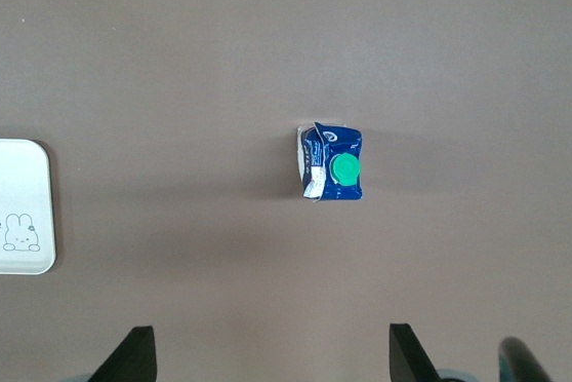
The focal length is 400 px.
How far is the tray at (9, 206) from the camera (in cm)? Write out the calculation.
True size: about 22.0 cm
Edge pixels: (12, 139), (12, 273)
Size in the image = 273 - 139 = 134 px
Depth = focal length * true size / size in the image = 400 * 22.0 / 134 = 65.7 cm
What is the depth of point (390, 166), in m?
0.620
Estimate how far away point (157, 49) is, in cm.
59.0
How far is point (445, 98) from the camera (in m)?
0.602
